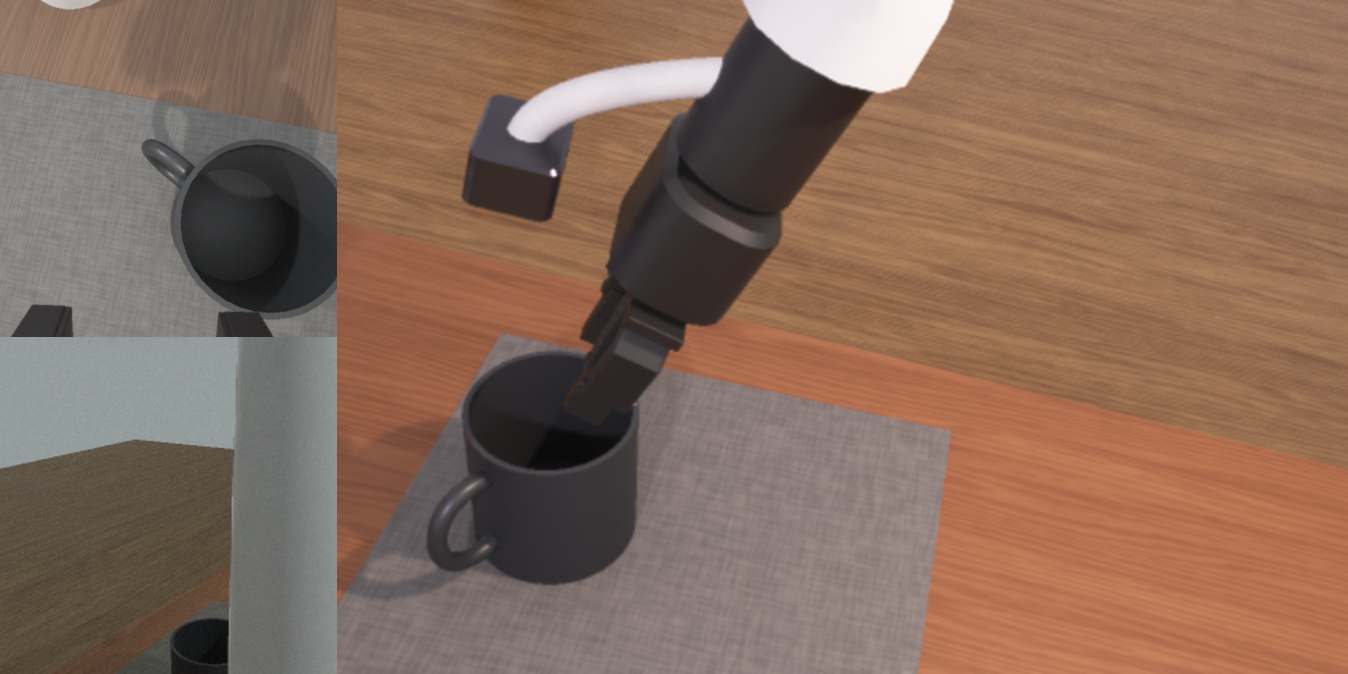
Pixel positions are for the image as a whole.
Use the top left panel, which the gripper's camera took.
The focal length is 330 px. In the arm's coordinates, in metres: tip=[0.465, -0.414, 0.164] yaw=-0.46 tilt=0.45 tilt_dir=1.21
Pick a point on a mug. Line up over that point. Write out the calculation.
Mug: at (259, 225)
Where the gripper would land: (155, 258)
Offset right in the image ≈ 0.076 m
Offset up in the image ≈ 0.027 m
Image right, in the arm's axes = (cos(yaw), sin(yaw)) = (cos(-0.46), sin(-0.46)) = (0.896, -0.444)
Image up, in the arm's axes = (-sin(yaw), cos(yaw)) = (0.444, 0.896)
Move = offset right · image right + offset up · image up = 0.076 · (0.896, -0.444) + 0.027 · (0.444, 0.896) = (0.080, -0.010) m
Target = tip + move = (0.465, -0.414) + (0.080, -0.010) = (0.545, -0.424) m
Length of the move = √(0.080² + (-0.010)²) = 0.081 m
Lined up before the move (within 0.02 m)? 0.081 ≥ 0.02, so no
